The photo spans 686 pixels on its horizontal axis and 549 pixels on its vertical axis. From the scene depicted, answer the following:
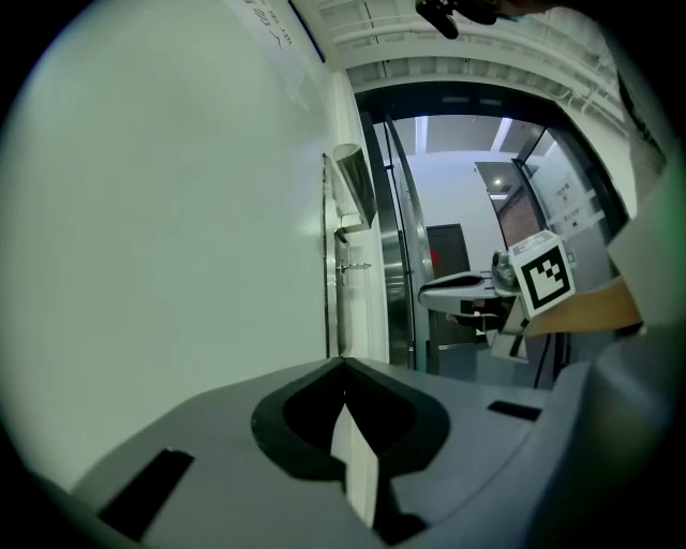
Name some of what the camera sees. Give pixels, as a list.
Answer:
- small key (355, 266)

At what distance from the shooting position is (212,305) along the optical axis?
2.78 inches

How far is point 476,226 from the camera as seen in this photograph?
2.795m

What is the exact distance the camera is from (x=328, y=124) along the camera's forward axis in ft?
0.933

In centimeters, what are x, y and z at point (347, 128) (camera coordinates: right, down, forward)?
(1.5, -41.2, 35.9)

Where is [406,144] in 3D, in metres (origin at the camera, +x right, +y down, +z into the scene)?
(1.530, -3.131, 3.081)

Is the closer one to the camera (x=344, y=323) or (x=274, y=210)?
(x=274, y=210)

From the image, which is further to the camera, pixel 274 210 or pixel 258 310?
pixel 274 210

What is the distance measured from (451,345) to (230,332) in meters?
3.607

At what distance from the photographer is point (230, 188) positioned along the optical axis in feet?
0.276

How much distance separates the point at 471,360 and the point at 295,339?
10.450 feet

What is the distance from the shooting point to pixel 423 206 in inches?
122.95

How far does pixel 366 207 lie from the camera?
0.605ft

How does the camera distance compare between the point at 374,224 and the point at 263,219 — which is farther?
the point at 374,224

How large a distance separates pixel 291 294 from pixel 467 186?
460.5 cm

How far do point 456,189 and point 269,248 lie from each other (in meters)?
4.381

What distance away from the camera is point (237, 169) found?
8.8cm

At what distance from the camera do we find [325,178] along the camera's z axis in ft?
0.757
